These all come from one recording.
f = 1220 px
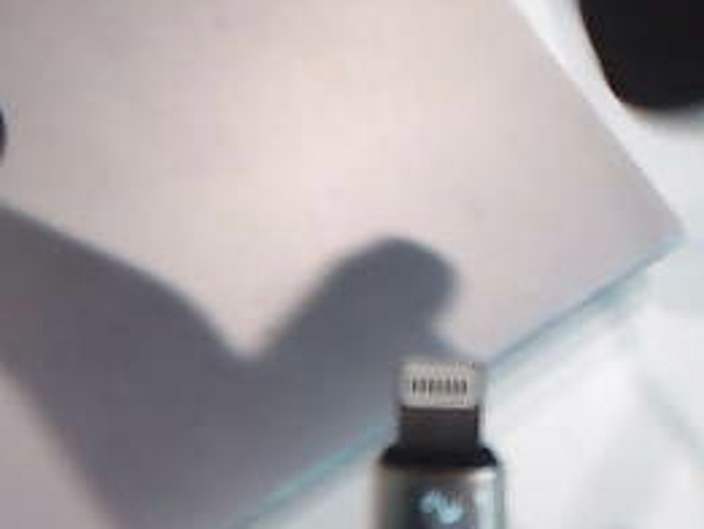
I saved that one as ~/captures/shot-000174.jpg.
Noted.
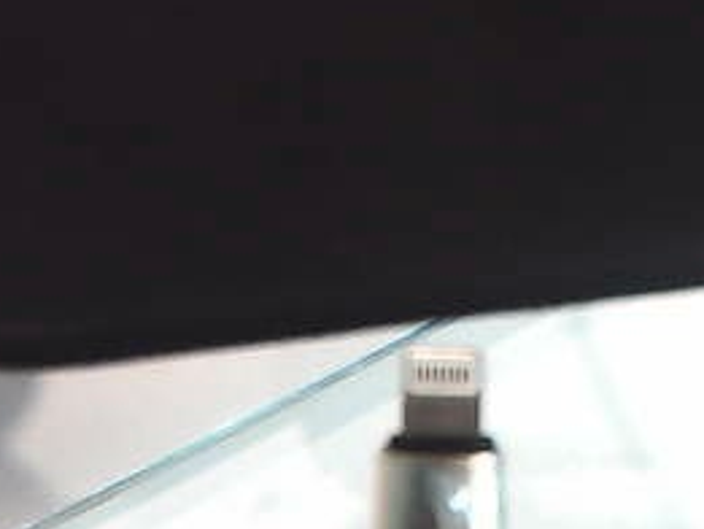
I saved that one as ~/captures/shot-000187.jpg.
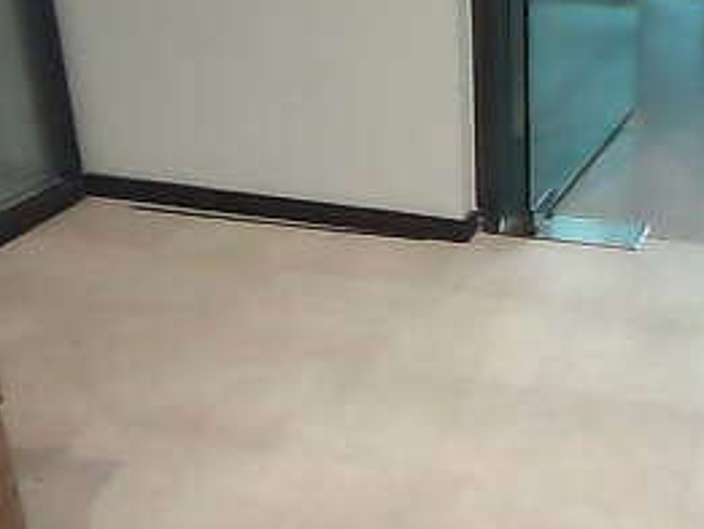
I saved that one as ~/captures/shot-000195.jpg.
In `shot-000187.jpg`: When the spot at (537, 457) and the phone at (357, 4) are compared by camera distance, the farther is the spot at (537, 457).
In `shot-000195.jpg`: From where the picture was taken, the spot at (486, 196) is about 262 centimetres away.
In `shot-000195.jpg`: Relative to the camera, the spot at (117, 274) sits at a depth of 258 centimetres.
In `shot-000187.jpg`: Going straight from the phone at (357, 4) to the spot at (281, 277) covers 2 centimetres.
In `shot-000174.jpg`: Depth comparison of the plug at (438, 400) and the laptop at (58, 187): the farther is the laptop.
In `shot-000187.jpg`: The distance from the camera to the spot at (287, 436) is 25 centimetres.
